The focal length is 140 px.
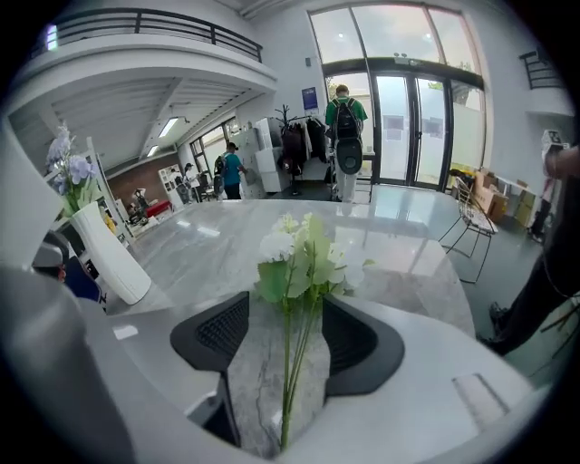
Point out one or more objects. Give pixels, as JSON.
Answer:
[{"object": "green stems", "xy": [295, 362]}]

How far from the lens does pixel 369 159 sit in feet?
5.631

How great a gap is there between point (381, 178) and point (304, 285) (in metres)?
3.380

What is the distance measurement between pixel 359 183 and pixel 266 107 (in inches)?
109.16

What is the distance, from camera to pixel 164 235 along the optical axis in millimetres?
479

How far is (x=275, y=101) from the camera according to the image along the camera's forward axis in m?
2.451

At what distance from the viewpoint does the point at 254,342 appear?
5.54 inches

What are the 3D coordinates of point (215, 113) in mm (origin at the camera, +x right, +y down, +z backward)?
(-2166, -3407, -3116)

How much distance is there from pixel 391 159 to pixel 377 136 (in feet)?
1.847

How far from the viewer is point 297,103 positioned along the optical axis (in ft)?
7.526

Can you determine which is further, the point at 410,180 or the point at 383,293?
the point at 410,180

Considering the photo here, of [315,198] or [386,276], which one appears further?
[315,198]

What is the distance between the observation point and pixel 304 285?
0.136 metres

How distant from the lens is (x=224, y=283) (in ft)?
0.766

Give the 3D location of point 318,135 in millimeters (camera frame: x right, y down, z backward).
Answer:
(587, -1738, -2277)

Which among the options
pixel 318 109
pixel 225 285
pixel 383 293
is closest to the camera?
pixel 383 293

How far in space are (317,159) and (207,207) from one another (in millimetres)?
2664

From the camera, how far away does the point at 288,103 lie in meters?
2.360
